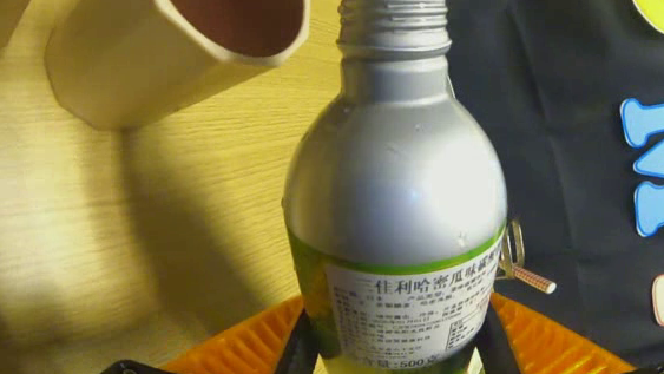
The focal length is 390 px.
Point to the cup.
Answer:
[176, 8]

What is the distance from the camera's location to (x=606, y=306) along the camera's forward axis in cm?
66.3

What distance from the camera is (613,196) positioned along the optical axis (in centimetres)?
62.2

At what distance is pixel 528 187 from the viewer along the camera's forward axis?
717mm

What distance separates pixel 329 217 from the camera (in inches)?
3.49

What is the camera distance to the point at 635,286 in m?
0.621

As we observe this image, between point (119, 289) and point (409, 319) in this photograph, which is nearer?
point (409, 319)

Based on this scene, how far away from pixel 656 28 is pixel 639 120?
22.3cm

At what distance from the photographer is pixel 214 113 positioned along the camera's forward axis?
256mm

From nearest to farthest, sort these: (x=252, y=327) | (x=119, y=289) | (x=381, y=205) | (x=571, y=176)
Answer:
(x=381, y=205) → (x=252, y=327) → (x=119, y=289) → (x=571, y=176)

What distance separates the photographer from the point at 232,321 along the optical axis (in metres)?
0.222

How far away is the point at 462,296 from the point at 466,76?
74.2 cm

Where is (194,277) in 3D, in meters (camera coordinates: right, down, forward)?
(-0.083, 0.062, 0.214)

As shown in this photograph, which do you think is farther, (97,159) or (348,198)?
(97,159)

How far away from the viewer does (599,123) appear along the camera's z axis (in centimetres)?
60.8

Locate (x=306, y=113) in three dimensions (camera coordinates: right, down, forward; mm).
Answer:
(-23, -70, 323)

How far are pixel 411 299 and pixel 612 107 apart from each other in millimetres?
742
